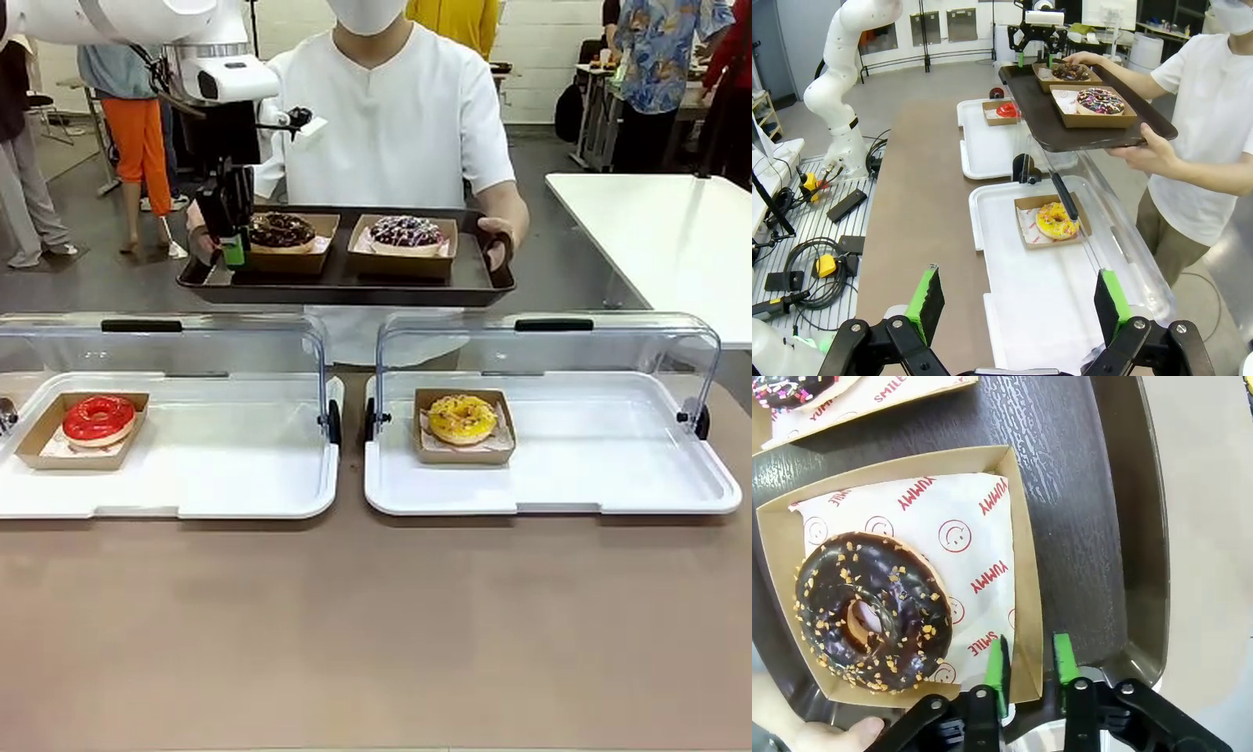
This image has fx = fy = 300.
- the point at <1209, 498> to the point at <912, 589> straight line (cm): 45
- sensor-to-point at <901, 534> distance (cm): 15
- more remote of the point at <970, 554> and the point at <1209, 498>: point at <1209, 498>
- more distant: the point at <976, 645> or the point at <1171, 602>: point at <1171, 602>
